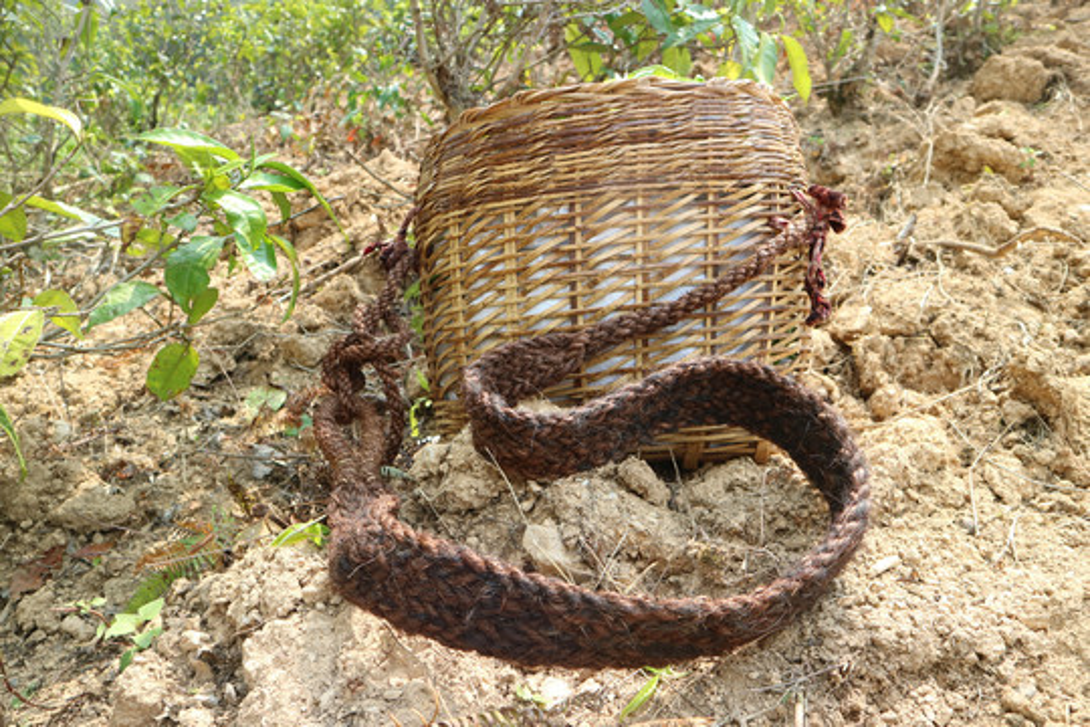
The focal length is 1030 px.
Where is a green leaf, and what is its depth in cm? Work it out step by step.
Location: (188, 142)
Opposite edges: (138, 136), (237, 154)
Span in the image = √((237 - 138)² + (154 - 136)²) = 101 px
True span ≈ 6.5 cm
Depth = focal length × true span / span in the image = 1030 × 6.5 / 101 = 66.3 cm
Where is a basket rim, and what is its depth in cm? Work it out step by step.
Location: (610, 91)
Opposite edges: (437, 136), (772, 87)
Span in the image = √((772 - 437)² + (136 - 87)²) = 339 px
True span ≈ 24.2 cm
Depth = focal length × true span / span in the image = 1030 × 24.2 / 339 = 73.5 cm
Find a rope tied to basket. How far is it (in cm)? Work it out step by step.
Location: (566, 449)
Opposite edges: (332, 517), (844, 429)
Span in the image = √((844 - 332)² + (517 - 429)²) = 520 px
True span ≈ 35.3 cm
Depth = focal length × true span / span in the image = 1030 × 35.3 / 520 = 69.9 cm
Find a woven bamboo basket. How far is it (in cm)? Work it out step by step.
Location: (610, 233)
Opposite edges: (420, 253), (796, 209)
Span in the image = √((796 - 420)² + (253 - 209)²) = 379 px
True span ≈ 27.5 cm
Depth = focal length × true span / span in the image = 1030 × 27.5 / 379 = 74.7 cm
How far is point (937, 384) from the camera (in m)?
0.903
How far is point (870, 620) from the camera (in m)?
0.644
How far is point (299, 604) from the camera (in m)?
0.673
